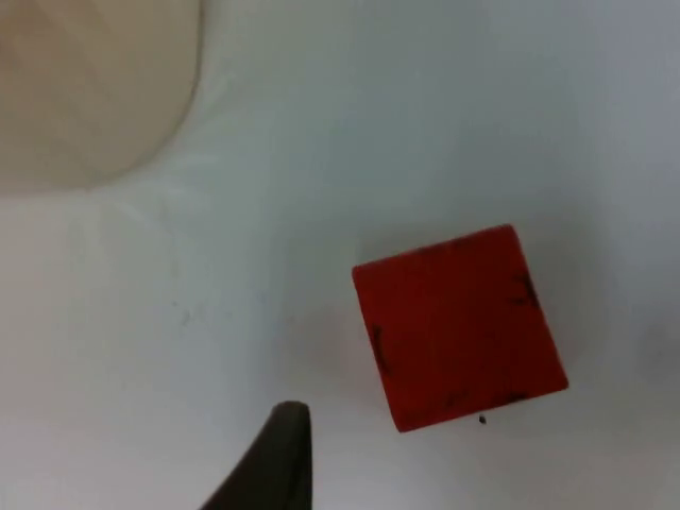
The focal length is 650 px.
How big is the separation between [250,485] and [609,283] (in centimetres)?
18.3

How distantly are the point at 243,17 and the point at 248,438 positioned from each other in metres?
0.168

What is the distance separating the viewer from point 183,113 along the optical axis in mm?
259

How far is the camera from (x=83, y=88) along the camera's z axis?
0.189 m

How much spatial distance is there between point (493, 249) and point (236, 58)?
14.1 cm

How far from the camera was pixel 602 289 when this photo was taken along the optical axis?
0.231 metres

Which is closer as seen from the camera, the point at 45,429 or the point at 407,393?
the point at 407,393

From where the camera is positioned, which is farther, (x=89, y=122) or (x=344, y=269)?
(x=344, y=269)

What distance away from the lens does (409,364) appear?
7.18 inches

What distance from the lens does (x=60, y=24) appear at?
0.526 ft

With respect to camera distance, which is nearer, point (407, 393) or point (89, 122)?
point (407, 393)

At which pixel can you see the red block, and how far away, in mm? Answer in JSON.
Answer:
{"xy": [457, 324], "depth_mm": 183}

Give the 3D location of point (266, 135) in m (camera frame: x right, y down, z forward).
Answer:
(-0.029, -0.055, 0.256)

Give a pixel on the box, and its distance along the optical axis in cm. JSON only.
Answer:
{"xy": [89, 89], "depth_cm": 19.2}

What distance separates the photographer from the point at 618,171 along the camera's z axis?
0.785 ft

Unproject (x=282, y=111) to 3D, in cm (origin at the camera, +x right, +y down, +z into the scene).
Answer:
(-2.2, -6.5, 25.8)

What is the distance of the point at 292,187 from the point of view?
25.1cm

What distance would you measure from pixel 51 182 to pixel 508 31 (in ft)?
0.607

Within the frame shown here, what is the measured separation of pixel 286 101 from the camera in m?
0.258
